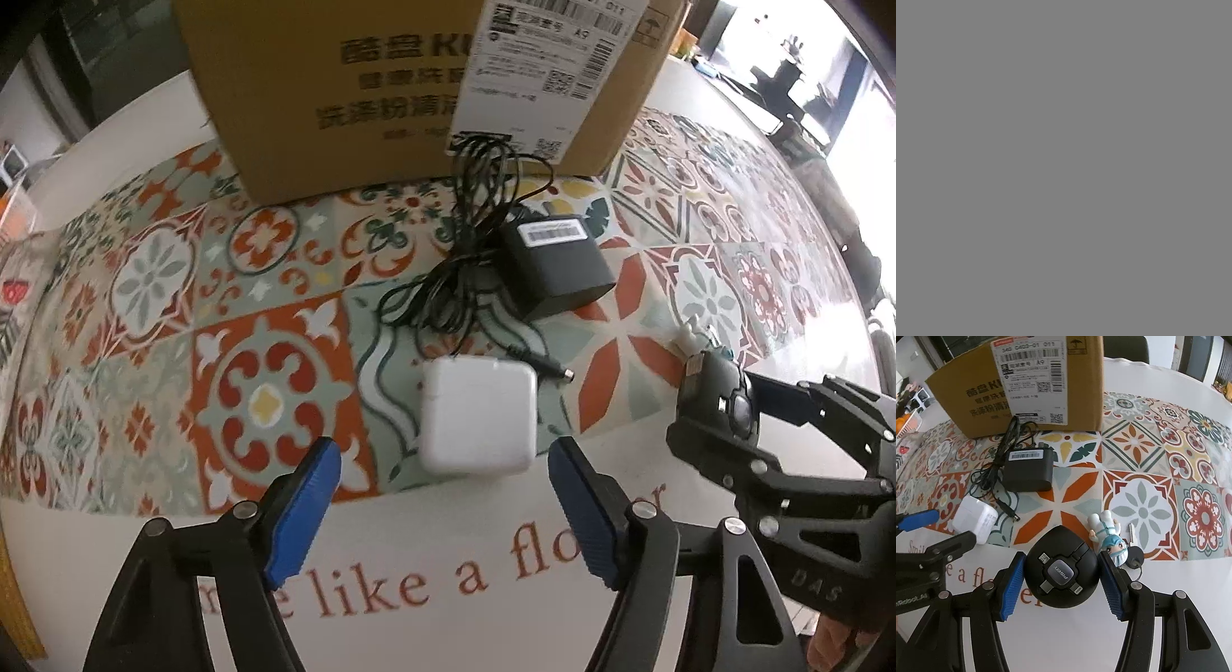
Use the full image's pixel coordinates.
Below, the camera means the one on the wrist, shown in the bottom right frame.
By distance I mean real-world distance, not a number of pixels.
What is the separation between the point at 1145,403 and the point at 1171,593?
0.983 feet

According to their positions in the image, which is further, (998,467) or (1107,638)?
(998,467)

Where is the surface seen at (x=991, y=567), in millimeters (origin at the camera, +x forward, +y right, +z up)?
(153, -80, -69)

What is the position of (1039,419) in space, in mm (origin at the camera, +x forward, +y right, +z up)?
(190, -32, 113)

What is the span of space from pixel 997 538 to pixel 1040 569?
0.089 m

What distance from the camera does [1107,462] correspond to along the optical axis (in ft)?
0.594

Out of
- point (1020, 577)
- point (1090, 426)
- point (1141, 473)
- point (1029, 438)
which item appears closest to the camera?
point (1020, 577)

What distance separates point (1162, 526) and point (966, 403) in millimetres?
293

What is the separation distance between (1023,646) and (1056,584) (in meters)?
0.109

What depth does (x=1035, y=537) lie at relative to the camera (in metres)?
0.159

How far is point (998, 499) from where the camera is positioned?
17.0 centimetres

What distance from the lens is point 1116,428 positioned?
0.663 ft

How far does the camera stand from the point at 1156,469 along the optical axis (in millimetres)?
169

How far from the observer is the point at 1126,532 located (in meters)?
0.148

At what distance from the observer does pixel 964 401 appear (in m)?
0.155

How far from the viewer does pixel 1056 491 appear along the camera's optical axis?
0.574ft

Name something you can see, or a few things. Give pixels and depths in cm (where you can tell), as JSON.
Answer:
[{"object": "cardboard box", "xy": [976, 400], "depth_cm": 15.8}, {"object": "round black Pisen cable hub", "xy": [1060, 569]}, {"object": "cushion", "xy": [896, 457]}, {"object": "small nurse figurine keychain", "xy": [1107, 535], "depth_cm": 12.8}, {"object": "key", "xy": [1132, 534], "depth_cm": 14.7}]

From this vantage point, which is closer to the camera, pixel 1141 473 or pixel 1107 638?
pixel 1107 638
